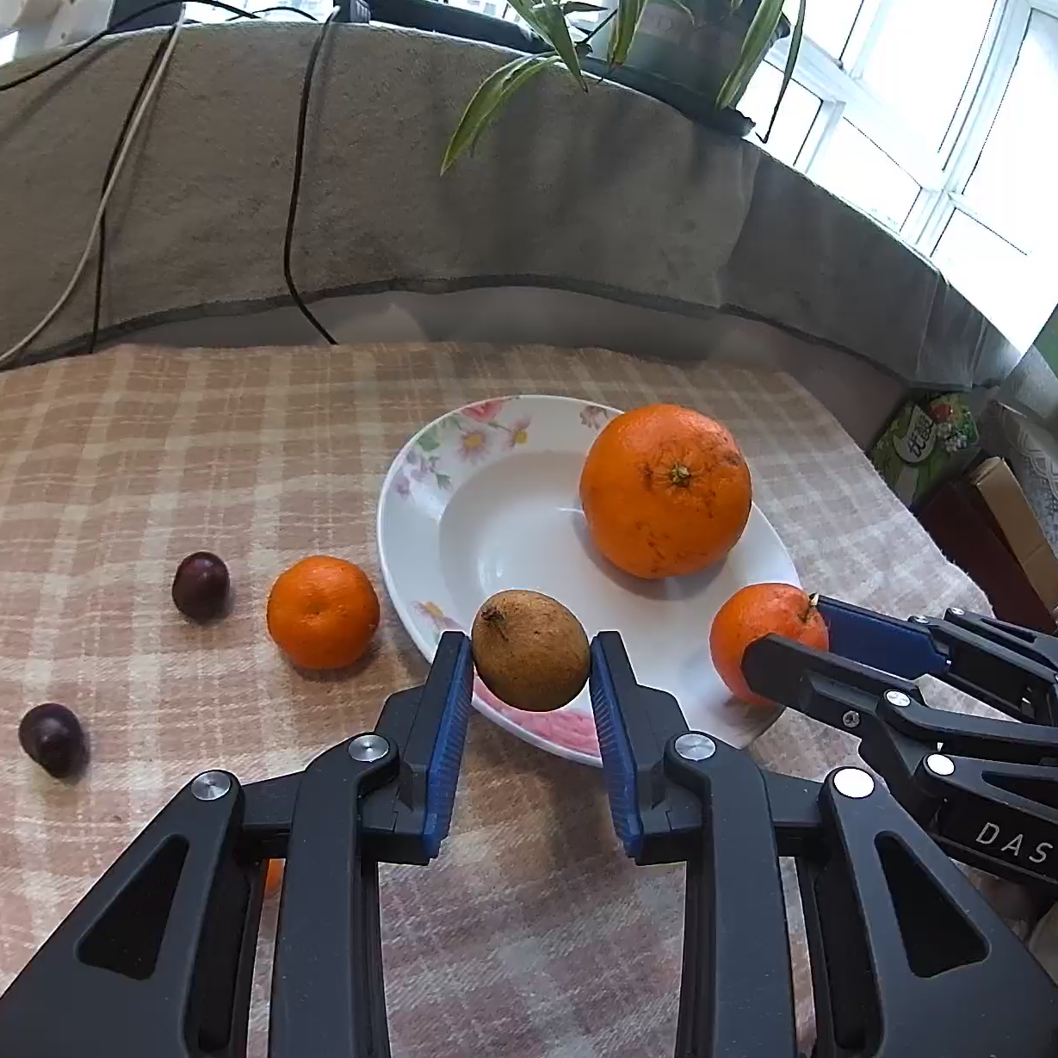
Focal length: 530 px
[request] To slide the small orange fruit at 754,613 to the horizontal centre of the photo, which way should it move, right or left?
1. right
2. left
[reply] 2
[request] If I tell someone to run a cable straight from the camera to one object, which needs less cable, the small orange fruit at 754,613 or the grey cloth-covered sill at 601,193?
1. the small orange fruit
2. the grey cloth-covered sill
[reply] 1
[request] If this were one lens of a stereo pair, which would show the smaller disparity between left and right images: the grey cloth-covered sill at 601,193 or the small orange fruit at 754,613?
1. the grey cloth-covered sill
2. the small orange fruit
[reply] 1
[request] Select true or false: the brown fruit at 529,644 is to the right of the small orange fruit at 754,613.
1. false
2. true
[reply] 1
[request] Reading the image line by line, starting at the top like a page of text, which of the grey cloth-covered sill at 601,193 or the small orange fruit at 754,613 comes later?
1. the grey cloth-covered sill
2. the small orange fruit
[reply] 2
